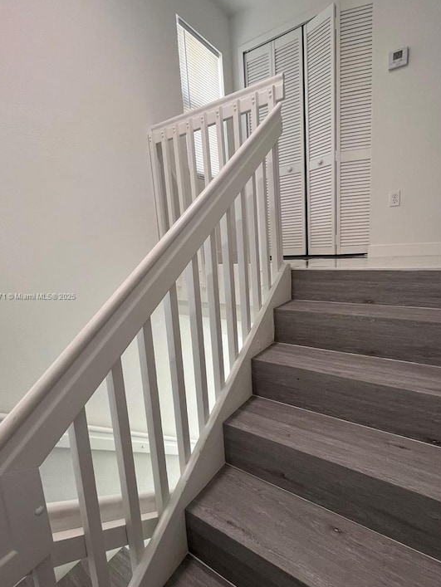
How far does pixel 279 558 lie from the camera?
81 centimetres

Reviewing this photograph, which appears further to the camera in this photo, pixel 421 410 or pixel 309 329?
pixel 309 329

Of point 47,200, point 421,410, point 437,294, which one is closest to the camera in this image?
point 421,410

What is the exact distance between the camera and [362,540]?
83cm

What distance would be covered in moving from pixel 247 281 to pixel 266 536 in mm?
918

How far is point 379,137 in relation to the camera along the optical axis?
8.47 ft

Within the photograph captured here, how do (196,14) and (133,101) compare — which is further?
(196,14)

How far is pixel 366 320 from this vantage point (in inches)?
49.8

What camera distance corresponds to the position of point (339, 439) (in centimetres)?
102

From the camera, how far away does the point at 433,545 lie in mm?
766

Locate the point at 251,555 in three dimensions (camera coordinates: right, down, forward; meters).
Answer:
(0.09, 0.73, 0.85)

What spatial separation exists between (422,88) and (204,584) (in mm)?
3284

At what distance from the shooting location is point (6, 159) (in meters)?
1.69

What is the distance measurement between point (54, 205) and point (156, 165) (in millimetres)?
936

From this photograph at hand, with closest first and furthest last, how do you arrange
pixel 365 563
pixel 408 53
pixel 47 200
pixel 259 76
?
pixel 365 563 → pixel 47 200 → pixel 408 53 → pixel 259 76

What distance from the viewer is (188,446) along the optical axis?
107 centimetres

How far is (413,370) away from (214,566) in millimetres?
941

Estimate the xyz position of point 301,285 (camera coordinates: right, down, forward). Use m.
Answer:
(0.44, -0.04, 1.64)

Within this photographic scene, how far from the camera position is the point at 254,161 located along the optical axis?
54.1 inches

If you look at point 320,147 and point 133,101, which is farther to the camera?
point 320,147

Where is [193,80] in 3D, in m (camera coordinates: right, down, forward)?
(-0.27, -2.16, 3.16)

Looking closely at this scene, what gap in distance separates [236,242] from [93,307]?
1199mm

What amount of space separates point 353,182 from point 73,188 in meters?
2.45
